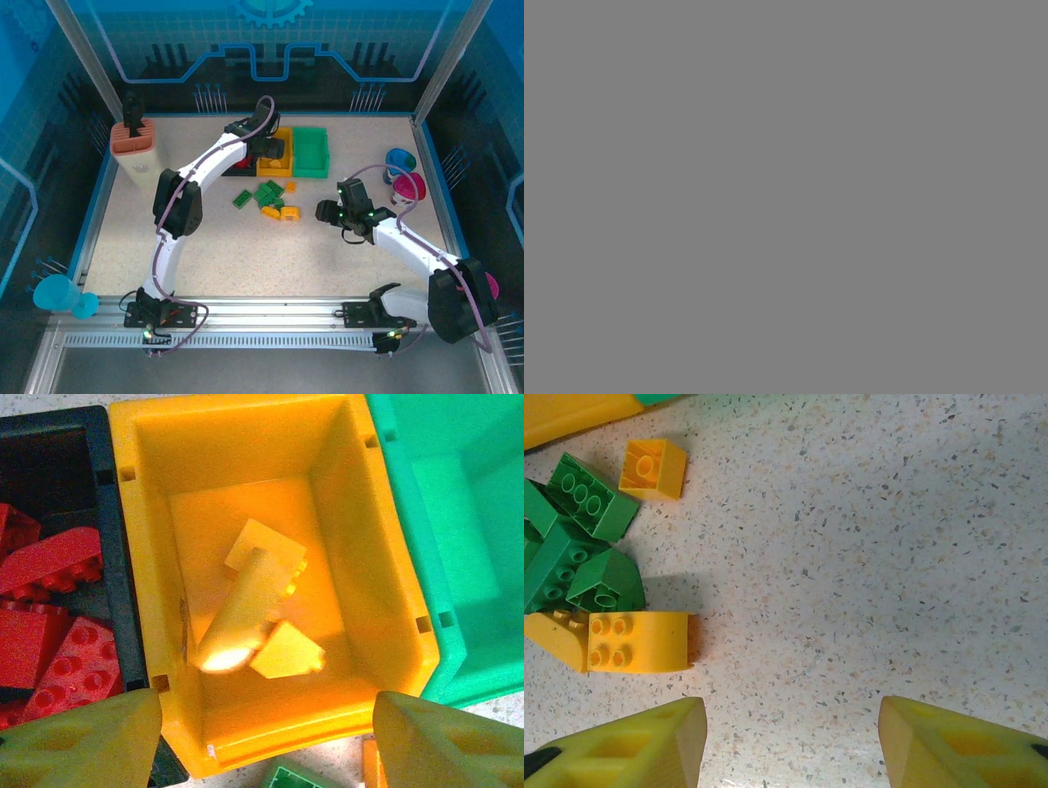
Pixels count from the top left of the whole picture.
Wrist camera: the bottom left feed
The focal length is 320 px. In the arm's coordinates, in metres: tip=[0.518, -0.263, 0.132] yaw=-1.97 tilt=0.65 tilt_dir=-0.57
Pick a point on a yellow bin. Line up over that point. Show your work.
Yellow bin: at (140, 566)
Spot straight below the gripper: (244, 674)
Offset right in the image ≈ -0.048 m
Offset up in the image ≈ 0.049 m
Image right, in the arm's axes = (cos(yaw), sin(yaw)) = (cos(-1.97), sin(-1.97)) = (-0.389, -0.921)
Image up, in the arm's axes = (-sin(yaw), cos(yaw)) = (0.921, -0.389)
Move = offset right × image right + offset up × image up = -0.048 × (-0.389, -0.921) + 0.049 × (0.921, -0.389) = (0.064, 0.025) m
Target = tip + move = (0.518, -0.263) + (0.064, 0.025) = (0.582, -0.238) m
Distance to move = √(0.064² + 0.025²) = 0.069 m
Lined up to begin with (within 0.02 m)? 0.069 ≥ 0.02, so no
